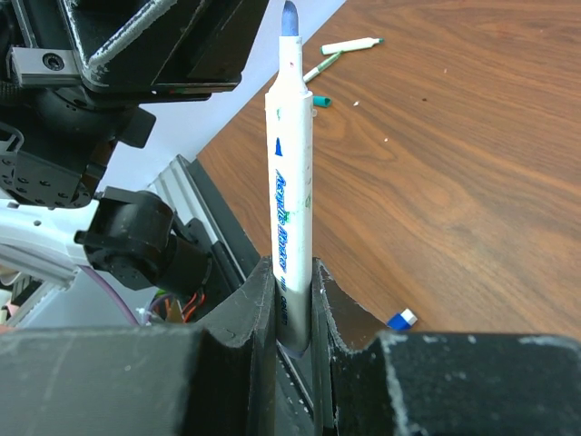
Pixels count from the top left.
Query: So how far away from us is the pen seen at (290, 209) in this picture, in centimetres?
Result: The camera is 10.0 centimetres from the pen seen at (290, 209).
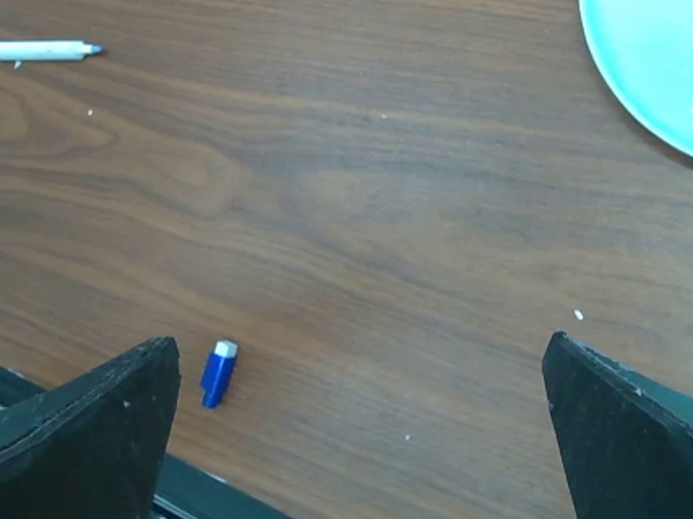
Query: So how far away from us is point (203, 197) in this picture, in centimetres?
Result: The camera is 41.0 centimetres from point (203, 197).
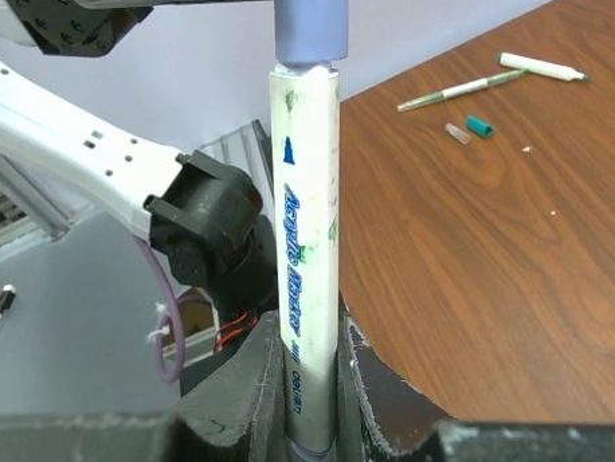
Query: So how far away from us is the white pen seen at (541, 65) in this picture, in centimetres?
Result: The camera is 56.6 centimetres from the white pen seen at (541, 65).
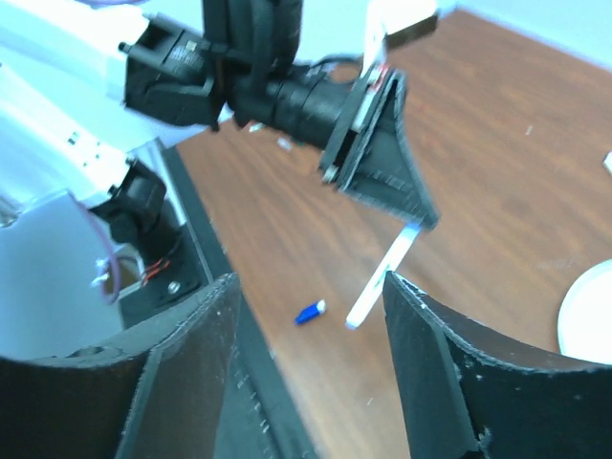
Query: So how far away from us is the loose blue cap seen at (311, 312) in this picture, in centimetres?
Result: The camera is 45.3 centimetres from the loose blue cap seen at (311, 312).
